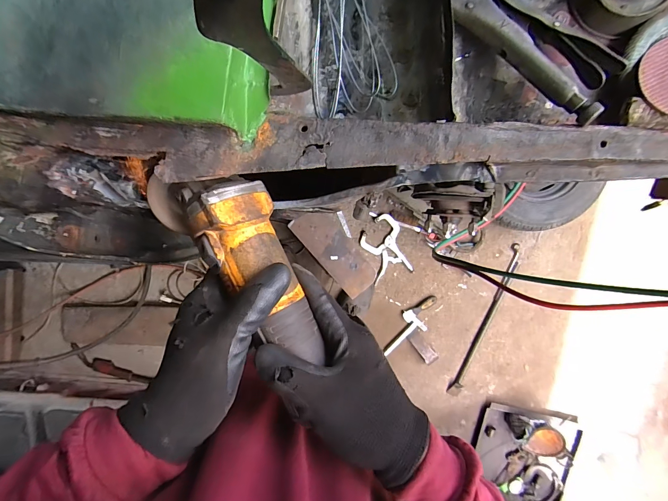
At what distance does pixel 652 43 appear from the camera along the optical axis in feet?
0.857

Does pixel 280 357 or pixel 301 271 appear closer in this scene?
pixel 280 357

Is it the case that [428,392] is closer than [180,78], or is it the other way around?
[180,78]

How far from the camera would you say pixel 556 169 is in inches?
11.34

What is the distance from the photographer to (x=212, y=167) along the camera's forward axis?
0.255 meters

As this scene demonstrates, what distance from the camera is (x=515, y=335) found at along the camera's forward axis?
1.417 metres

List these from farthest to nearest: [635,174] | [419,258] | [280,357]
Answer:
[419,258] > [635,174] > [280,357]

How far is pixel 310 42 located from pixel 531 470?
1.972m

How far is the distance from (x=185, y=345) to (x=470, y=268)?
79.0cm

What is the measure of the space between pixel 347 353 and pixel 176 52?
0.249 meters

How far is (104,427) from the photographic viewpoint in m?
0.227

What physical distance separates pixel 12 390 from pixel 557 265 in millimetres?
2189

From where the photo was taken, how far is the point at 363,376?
253 mm

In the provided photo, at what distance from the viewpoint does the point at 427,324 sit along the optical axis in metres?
1.380

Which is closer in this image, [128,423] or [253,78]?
[128,423]

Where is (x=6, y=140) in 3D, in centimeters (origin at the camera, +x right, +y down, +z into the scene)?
(-23.5, -7.9, 23.5)

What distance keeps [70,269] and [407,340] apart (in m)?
1.385

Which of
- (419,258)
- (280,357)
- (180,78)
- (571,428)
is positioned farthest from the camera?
(571,428)

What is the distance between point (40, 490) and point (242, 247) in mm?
199

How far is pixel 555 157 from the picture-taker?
267 millimetres

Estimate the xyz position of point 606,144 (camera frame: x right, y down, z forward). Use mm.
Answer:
(224, -87, 267)

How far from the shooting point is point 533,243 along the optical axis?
1.326 meters

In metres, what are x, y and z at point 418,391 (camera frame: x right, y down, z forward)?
(0.374, 0.620, 1.433)
